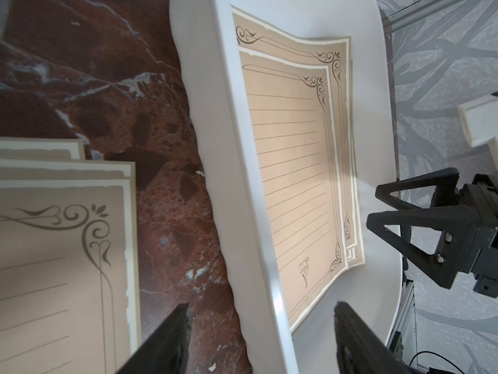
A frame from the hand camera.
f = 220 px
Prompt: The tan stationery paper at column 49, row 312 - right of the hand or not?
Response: no

